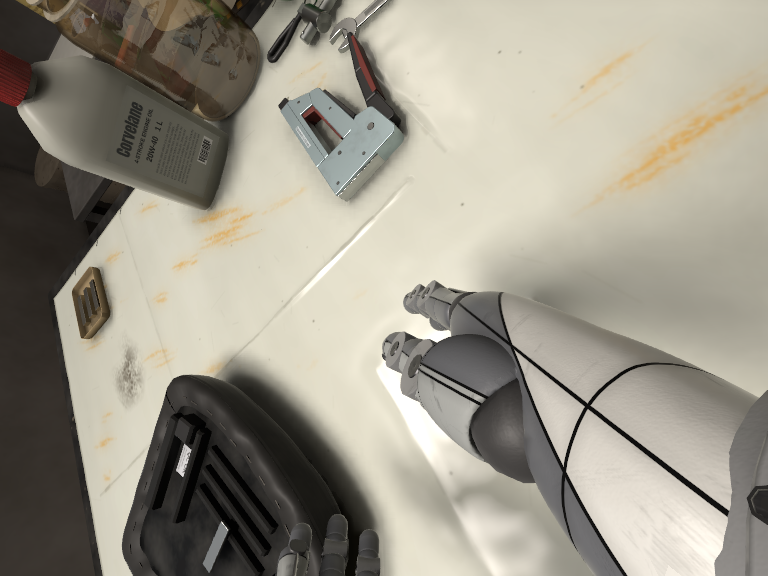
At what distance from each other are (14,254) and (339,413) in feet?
8.053

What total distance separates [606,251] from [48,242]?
2.785 meters

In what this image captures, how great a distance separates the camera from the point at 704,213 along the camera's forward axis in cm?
24.9

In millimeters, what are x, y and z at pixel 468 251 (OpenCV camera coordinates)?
(76, -33, 325)

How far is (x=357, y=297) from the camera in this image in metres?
0.376

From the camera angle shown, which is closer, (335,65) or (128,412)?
(335,65)

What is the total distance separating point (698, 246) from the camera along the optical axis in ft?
0.813

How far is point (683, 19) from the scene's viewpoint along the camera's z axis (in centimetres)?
27.0

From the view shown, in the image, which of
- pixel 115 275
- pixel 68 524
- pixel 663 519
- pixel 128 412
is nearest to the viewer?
pixel 663 519

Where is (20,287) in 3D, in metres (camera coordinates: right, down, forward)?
(-1.821, -0.003, 1.824)

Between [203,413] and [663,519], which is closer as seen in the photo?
[663,519]

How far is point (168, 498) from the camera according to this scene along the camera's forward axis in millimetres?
384

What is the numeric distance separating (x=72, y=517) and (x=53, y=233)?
63.00 inches

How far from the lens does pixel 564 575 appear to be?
0.852ft

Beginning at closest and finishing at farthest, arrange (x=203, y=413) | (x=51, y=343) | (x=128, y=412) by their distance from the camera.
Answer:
(x=203, y=413), (x=128, y=412), (x=51, y=343)

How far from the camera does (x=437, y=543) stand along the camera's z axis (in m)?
0.304

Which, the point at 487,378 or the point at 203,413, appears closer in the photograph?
the point at 487,378

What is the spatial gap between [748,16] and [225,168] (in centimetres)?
54.1

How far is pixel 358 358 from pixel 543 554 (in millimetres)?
214

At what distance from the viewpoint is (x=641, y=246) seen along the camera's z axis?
264 mm

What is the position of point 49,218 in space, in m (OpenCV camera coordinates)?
(-2.019, -0.420, 2.197)

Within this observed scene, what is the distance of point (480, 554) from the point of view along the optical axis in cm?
28.7

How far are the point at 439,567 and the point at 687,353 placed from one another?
25.1 cm
